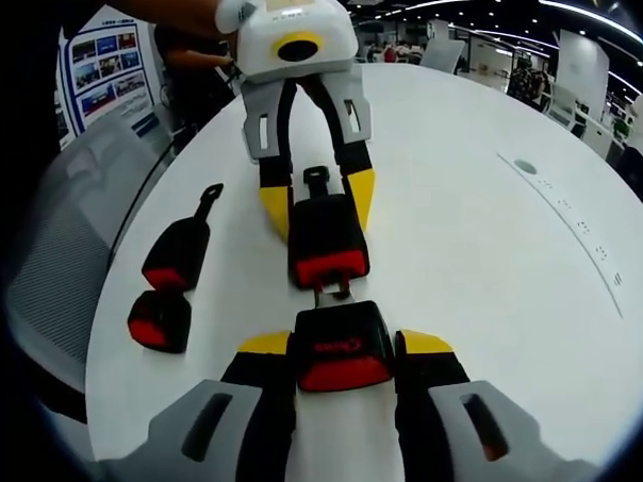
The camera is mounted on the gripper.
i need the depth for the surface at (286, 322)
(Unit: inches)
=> Roughly 5.5 in.
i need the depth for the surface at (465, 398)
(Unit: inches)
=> Roughly 1.8 in.
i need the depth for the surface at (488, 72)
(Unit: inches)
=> Roughly 121.4 in.
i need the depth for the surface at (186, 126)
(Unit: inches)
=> Roughly 41.6 in.
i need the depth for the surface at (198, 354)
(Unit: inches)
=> Roughly 5.1 in.
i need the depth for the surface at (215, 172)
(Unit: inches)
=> Roughly 11.8 in.
